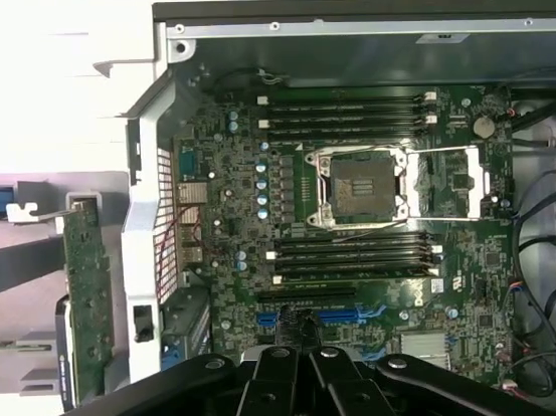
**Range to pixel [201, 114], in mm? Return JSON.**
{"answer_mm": 354}

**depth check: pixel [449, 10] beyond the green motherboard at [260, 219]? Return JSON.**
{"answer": false}

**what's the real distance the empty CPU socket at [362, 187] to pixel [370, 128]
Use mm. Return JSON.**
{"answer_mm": 54}

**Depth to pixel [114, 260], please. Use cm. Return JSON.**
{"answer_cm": 37.2}

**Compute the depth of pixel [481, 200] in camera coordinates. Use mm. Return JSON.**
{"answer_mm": 316}

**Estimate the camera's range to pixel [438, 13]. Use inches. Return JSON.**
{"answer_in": 8.2}

